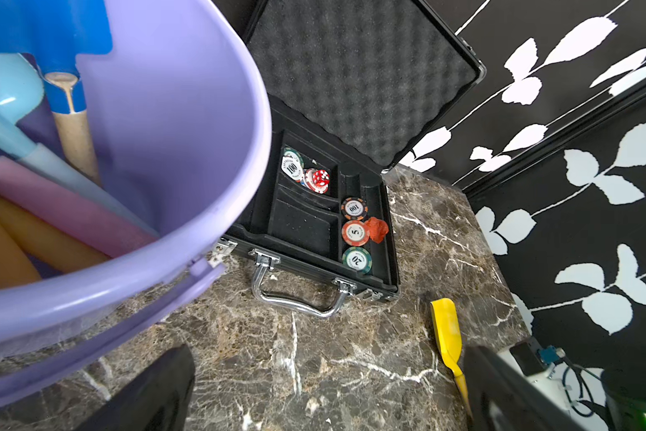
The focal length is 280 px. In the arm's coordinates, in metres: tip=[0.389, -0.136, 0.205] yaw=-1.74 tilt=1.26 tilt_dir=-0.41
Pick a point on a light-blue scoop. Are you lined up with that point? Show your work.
Light-blue scoop: at (7, 91)
Spot straight below the gripper: (179, 414)
Error right in the image ≈ -0.160 m
Error up in the image ≈ 0.125 m
Image right, in the arm's axes = (cos(yaw), sin(yaw)) = (cos(-1.74), sin(-1.74)) = (-0.168, -0.986)
Image up, in the arm's axes = (-sin(yaw), cos(yaw)) = (0.986, -0.168)
Move = error right × image right + error up × image up = -0.160 × (-0.168, -0.986) + 0.125 × (0.986, -0.168) = (0.150, 0.137) m
Target = tip + move = (0.389, -0.136) + (0.150, 0.137) = (0.539, 0.001) m
Length of the move = √(0.150² + 0.137²) = 0.203 m
Lined up (within 0.02 m)? 0.203 ≥ 0.02, so no
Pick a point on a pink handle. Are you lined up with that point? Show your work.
Pink handle: at (64, 208)
Spot straight below the gripper: (179, 414)
Error right in the image ≈ -0.113 m
Error up in the image ≈ 0.083 m
Image right, in the arm's axes = (cos(yaw), sin(yaw)) = (cos(-1.74), sin(-1.74)) = (-0.168, -0.986)
Image up, in the arm's axes = (-sin(yaw), cos(yaw)) = (0.986, -0.168)
Move = error right × image right + error up × image up = -0.113 × (-0.168, -0.986) + 0.083 × (0.986, -0.168) = (0.101, 0.097) m
Target = tip + move = (0.389, -0.136) + (0.101, 0.097) = (0.490, -0.039) m
Length of the move = √(0.101² + 0.097²) = 0.140 m
Lined up (within 0.02 m)? 0.140 ≥ 0.02, so no
